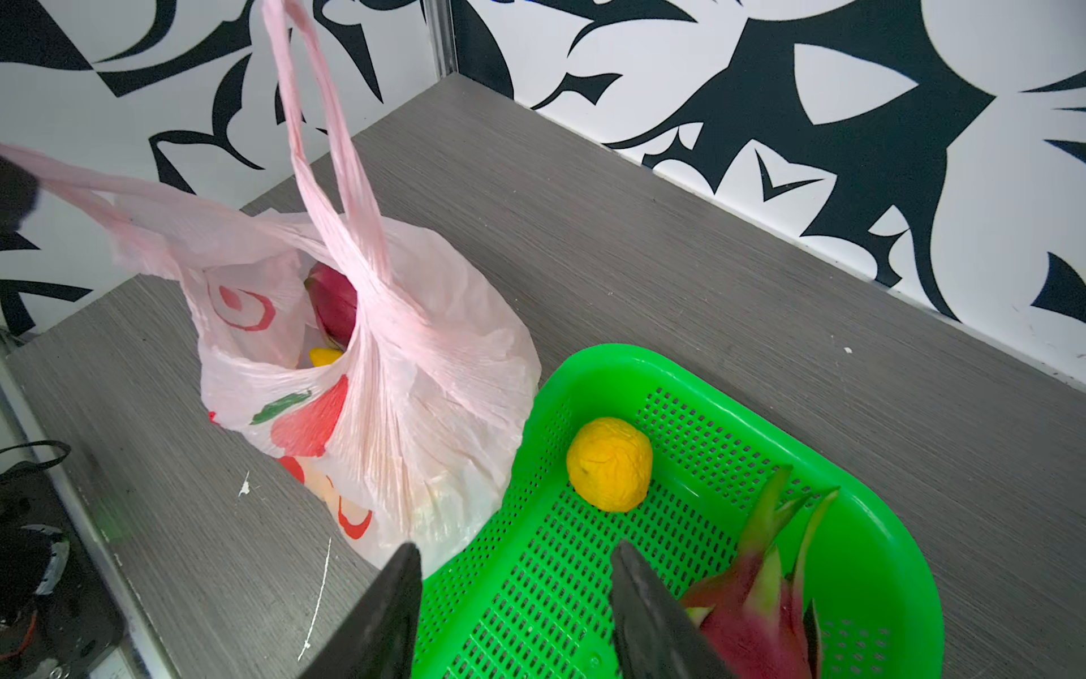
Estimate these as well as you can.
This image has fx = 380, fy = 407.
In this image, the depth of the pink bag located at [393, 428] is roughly 8.1 inches.
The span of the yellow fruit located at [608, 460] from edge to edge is 2.6 inches.
